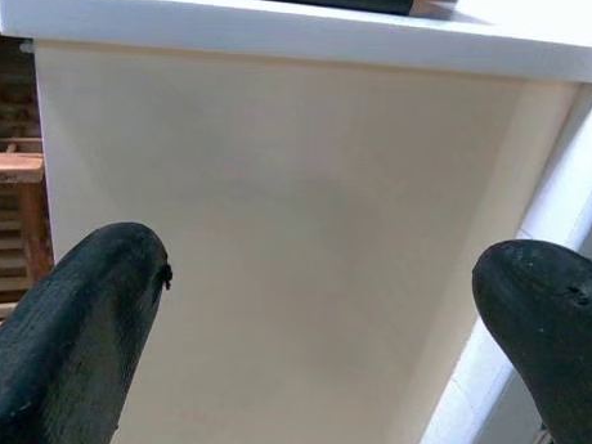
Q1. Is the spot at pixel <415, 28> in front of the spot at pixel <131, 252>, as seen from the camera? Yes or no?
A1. No.

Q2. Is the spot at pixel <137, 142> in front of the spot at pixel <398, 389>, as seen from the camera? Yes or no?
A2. Yes.

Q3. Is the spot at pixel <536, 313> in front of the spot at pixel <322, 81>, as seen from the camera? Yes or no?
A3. Yes.

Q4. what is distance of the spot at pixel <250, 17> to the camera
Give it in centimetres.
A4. 40.1

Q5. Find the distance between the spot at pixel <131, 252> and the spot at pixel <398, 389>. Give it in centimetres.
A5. 75.7

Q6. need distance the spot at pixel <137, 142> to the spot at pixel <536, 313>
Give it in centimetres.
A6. 39.9

